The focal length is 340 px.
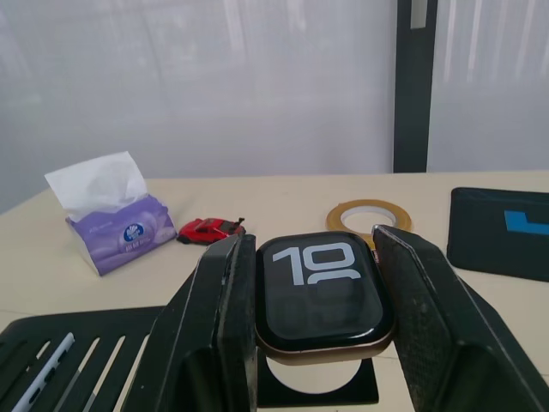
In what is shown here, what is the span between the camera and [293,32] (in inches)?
27.73

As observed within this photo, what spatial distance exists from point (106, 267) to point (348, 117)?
1.887 feet

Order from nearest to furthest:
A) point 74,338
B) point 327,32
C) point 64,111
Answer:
1. point 74,338
2. point 327,32
3. point 64,111

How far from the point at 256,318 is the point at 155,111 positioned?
34.42 inches

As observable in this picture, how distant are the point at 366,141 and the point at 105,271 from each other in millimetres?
593

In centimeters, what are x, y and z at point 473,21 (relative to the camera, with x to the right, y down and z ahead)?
(37.3, -34.2, 62.1)

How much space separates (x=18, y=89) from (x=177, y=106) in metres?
0.472

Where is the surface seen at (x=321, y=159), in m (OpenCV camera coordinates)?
(0.114, -0.112, 0.816)

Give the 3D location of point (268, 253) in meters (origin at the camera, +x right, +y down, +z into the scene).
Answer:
(-0.001, 0.014, 0.099)

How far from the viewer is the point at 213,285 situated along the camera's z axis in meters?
0.068

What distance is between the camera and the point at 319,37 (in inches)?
27.48

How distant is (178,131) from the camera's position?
871 mm

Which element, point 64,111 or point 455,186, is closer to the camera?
point 455,186

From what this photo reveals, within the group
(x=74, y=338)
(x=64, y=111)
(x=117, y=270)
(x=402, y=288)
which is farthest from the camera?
(x=64, y=111)

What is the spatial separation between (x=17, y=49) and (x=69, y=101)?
17.0 cm

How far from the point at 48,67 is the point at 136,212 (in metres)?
0.658

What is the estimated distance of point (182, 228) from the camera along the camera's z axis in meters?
0.511

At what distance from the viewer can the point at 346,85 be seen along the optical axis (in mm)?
737

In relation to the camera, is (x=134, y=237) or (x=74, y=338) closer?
(x=74, y=338)

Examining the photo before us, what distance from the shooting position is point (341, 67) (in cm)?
71.7

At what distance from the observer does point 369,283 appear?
0.279ft

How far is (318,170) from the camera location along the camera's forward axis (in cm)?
82.8

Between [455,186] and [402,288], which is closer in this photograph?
[402,288]
